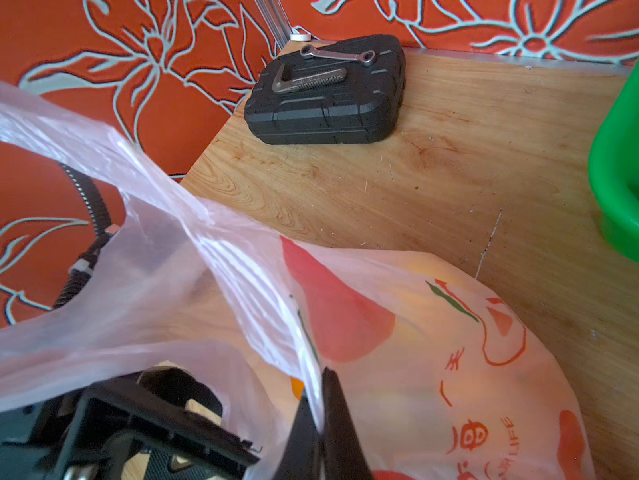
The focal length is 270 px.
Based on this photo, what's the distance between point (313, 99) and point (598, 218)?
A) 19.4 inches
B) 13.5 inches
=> B)
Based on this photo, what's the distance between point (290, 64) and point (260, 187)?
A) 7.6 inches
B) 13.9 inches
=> A)
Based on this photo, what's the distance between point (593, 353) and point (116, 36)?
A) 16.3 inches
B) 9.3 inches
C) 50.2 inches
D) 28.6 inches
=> D)
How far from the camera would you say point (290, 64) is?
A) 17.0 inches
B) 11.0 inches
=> A)
